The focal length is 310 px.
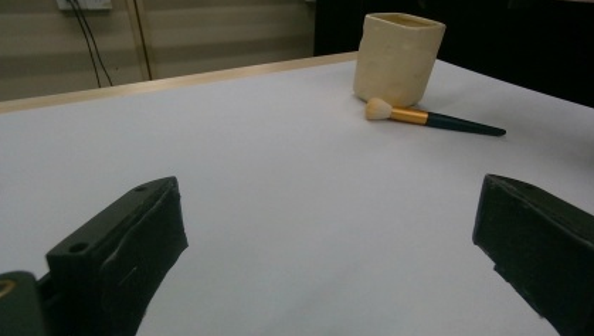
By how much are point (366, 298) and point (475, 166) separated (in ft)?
0.697

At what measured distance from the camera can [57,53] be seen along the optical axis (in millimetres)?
1163

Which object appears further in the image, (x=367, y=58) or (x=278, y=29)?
(x=278, y=29)

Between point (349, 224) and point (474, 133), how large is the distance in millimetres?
247

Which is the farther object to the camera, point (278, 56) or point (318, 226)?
point (278, 56)

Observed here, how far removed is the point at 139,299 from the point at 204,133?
0.918 ft

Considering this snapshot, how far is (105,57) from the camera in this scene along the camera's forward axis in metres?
1.272

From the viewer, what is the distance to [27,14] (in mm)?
1066

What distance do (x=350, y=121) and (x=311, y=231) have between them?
0.197m

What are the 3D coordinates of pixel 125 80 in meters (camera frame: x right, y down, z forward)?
(-0.765, -0.392, 1.367)

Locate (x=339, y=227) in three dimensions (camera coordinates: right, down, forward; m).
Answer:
(0.033, 0.046, 0.237)

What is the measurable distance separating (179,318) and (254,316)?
0.042m

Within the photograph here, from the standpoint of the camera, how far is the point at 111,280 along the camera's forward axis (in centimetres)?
6.1

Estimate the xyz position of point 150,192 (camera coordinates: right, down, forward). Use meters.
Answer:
(-0.038, 0.006, 0.080)

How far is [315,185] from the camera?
10.88 inches

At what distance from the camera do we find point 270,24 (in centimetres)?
163.5

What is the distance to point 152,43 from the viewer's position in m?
1.364

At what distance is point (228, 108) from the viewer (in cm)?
38.7

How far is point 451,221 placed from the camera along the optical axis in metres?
0.251

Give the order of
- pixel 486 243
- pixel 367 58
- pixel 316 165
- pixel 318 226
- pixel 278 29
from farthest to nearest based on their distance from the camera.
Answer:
1. pixel 278 29
2. pixel 367 58
3. pixel 316 165
4. pixel 318 226
5. pixel 486 243

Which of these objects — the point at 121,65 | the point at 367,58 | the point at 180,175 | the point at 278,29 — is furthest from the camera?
the point at 278,29

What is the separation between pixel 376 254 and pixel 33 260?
0.735ft

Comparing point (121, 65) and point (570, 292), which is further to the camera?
point (121, 65)
